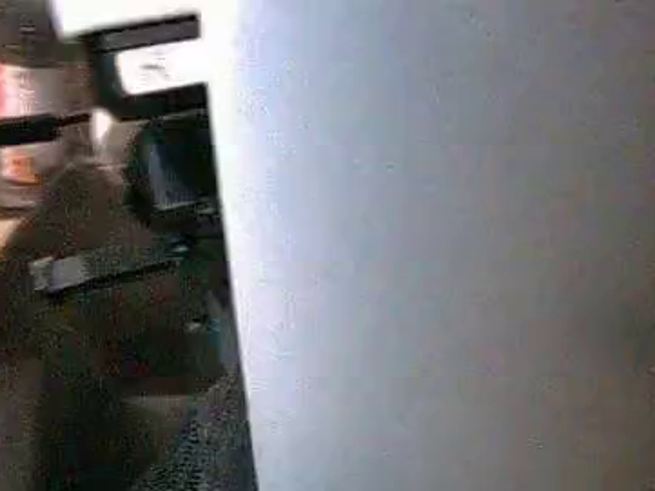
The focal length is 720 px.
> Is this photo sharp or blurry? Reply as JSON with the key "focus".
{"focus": "blurry"}
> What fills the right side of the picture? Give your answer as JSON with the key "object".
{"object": "a large, plain, pale grey flat surface"}
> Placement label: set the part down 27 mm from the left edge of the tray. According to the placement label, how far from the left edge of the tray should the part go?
27 mm
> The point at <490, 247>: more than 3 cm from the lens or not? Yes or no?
yes
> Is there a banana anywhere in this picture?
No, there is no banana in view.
